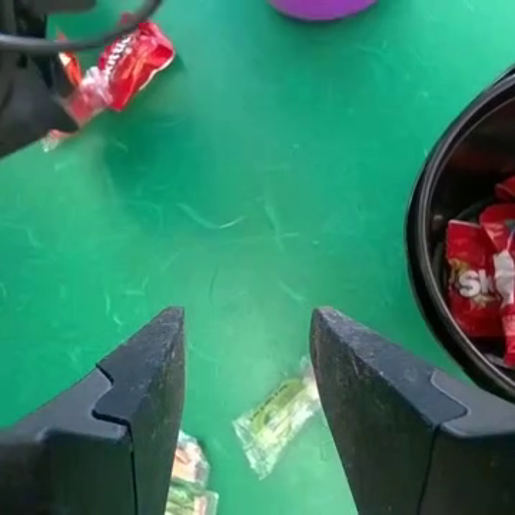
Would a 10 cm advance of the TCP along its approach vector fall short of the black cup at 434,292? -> Nope
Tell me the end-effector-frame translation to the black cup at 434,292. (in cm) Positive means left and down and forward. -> (-7.4, 2.2, 6.8)
